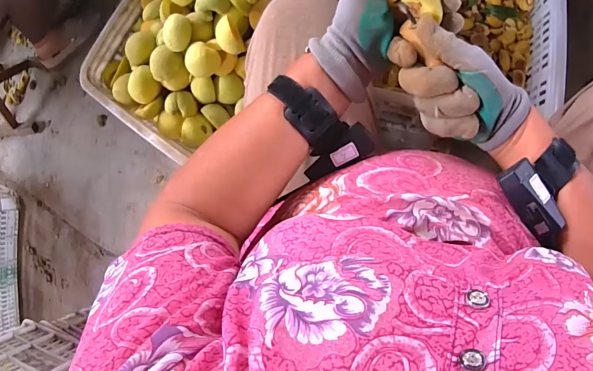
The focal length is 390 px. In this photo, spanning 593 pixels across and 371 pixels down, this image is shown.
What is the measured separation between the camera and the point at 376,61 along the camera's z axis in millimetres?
338

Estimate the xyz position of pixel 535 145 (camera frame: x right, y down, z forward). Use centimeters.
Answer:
(21.1, -3.3, 29.9)

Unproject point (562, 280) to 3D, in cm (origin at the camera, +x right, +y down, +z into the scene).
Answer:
(17.0, 6.6, 20.6)

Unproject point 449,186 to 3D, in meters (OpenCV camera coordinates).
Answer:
(0.124, 0.002, 0.302)

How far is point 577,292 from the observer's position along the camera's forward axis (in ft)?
0.639

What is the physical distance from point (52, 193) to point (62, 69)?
37.1 cm

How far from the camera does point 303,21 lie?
0.437m

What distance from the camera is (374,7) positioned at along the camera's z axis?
0.307 metres

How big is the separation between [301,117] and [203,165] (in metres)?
0.092

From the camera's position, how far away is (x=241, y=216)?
335 mm

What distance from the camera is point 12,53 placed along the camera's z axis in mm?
1083

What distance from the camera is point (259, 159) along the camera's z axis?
12.71 inches

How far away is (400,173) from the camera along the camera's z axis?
319 mm

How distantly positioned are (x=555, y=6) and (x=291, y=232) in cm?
64.8

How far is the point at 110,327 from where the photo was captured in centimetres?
18.8
